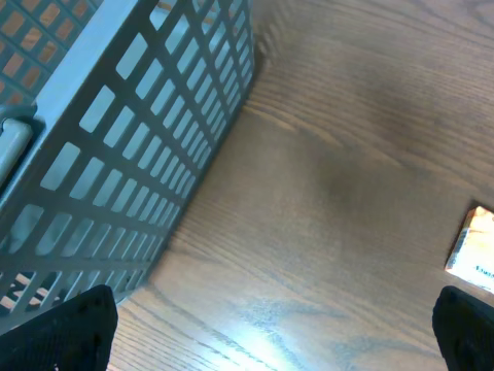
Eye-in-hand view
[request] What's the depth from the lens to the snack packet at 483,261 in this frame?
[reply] I'd say 12.9 inches.
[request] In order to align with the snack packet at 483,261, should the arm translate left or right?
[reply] Should be right.
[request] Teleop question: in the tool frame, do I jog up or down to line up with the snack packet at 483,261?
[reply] The gripper should go down.
